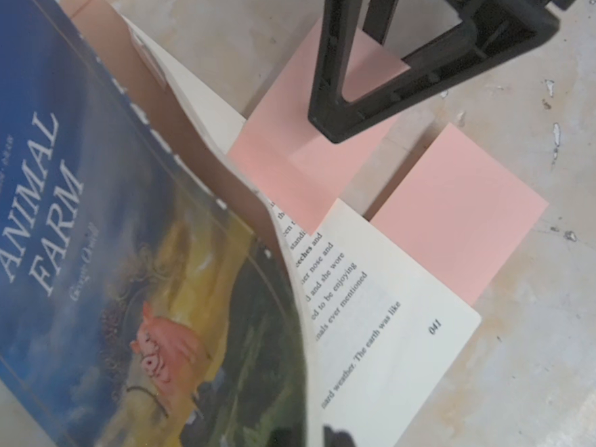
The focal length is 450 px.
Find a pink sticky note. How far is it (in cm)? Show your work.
Position in the image: (459, 213)
Opposite edges: (420, 263), (500, 165)
Span in pixels = sqrt((500 - 420)**2 + (263 - 165)**2) = 127 px
Physical span ~ 5.0 cm
Depth = focal length * physical span / span in pixels = 450 * 5.0 / 127 = 17.7 cm
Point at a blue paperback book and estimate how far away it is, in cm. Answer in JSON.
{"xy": [116, 294], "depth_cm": 18.6}
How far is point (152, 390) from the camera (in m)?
0.177
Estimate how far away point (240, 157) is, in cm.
19.1
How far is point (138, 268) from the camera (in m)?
0.186
